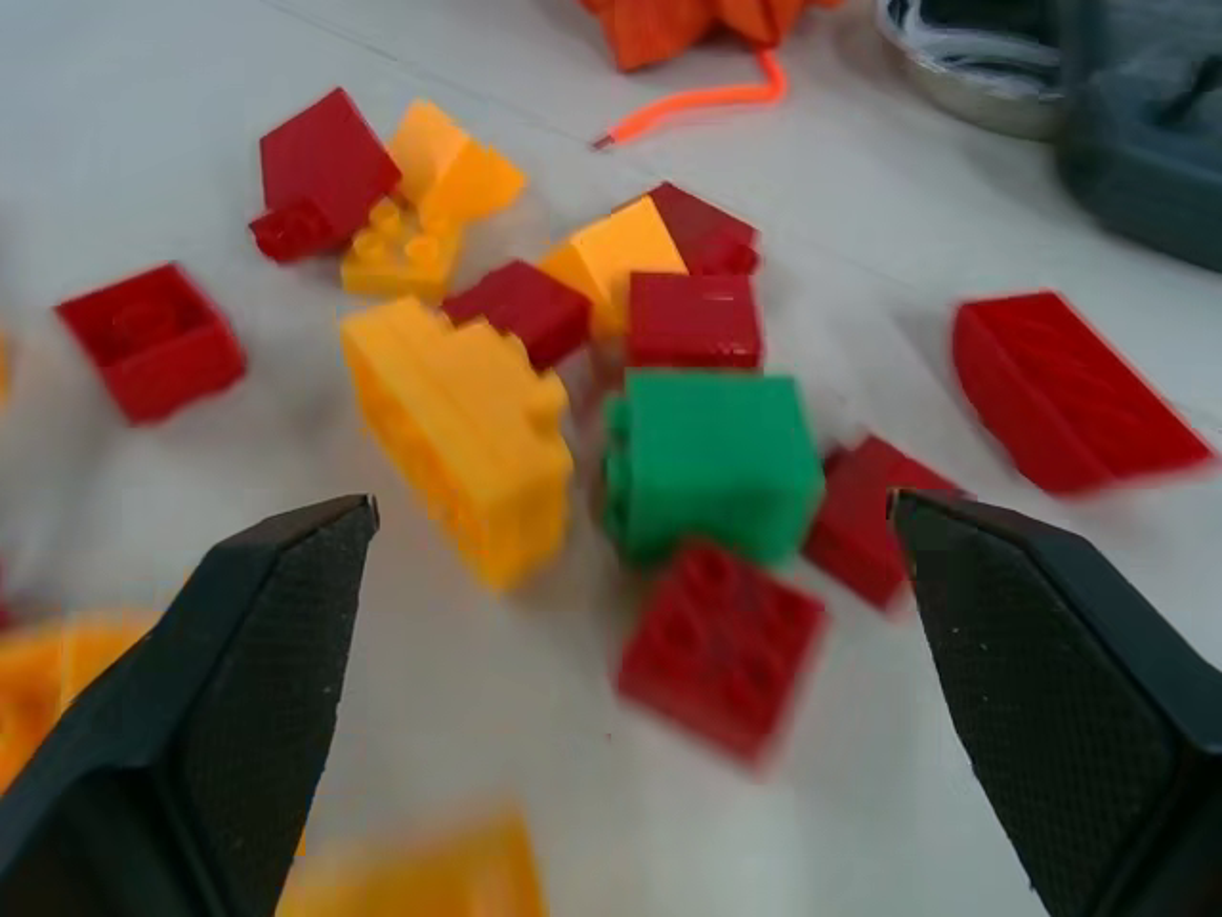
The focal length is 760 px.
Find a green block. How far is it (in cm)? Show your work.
Pixel: (711, 461)
Edge pixels: (602, 469), (821, 469)
Size in pixels = 821 - 602 = 219 px
True size: about 4.7 cm
Depth = focal length * true size / size in pixels = 760 * 4.7 / 219 = 16.3 cm
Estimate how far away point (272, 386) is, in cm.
20.0
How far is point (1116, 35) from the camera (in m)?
0.29
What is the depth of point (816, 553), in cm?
17.7
